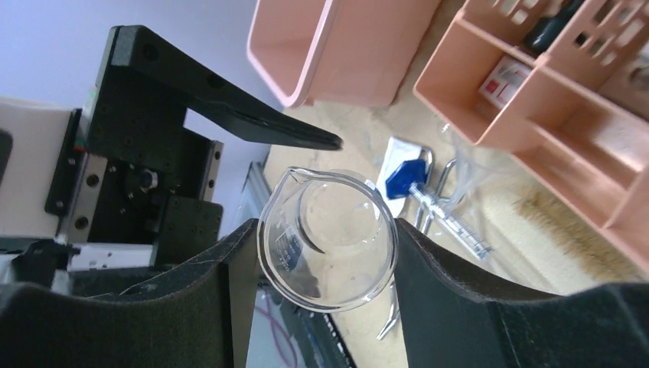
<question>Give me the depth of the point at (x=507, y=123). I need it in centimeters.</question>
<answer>Somewhere near 22.7 cm.</answer>
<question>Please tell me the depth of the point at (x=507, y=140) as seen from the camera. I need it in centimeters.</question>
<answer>Approximately 24.1 cm.</answer>
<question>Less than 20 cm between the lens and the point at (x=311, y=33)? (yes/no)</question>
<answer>No.</answer>
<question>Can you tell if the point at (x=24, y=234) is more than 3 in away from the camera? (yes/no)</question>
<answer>Yes.</answer>
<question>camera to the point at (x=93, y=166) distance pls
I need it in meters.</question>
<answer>I'd estimate 0.151 m.</answer>
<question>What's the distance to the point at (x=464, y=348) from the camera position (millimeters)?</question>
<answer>About 66 mm from the camera.</answer>
